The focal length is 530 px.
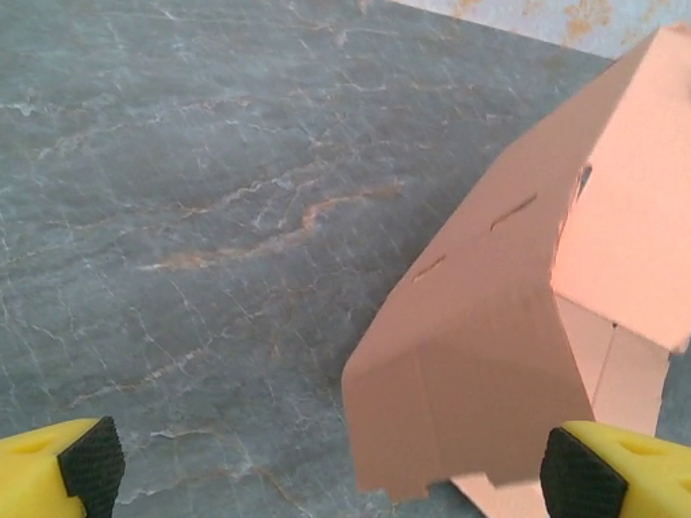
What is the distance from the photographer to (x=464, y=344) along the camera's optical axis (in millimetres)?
146

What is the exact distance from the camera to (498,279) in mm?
145

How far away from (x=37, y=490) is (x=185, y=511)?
5.76 inches

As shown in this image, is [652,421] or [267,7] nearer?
[652,421]

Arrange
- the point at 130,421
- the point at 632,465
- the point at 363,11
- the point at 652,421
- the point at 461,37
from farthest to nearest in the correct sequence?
the point at 461,37, the point at 363,11, the point at 652,421, the point at 130,421, the point at 632,465

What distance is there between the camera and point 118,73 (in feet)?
1.035

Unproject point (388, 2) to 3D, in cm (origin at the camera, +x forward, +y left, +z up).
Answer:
(50.0, -4.1, 24.4)

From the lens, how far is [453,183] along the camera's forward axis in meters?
0.375

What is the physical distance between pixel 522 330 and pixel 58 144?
0.823 feet

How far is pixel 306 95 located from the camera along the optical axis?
370 millimetres

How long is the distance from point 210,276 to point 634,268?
187 mm

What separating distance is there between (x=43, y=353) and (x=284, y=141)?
7.38 inches

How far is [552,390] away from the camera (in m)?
0.126

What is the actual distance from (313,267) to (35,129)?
0.163 metres

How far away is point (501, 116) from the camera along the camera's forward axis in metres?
0.452

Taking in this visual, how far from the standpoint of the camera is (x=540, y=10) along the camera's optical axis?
0.555m

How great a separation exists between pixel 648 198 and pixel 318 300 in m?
0.166

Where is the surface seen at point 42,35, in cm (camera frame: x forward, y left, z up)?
(31.0, 18.3, 13.5)

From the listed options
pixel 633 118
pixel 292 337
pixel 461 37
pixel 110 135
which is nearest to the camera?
pixel 633 118

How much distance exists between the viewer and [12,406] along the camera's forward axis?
0.643 ft

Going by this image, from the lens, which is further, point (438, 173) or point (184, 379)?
point (438, 173)

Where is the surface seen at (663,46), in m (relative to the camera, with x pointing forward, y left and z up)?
(0.225, -0.134, 0.090)
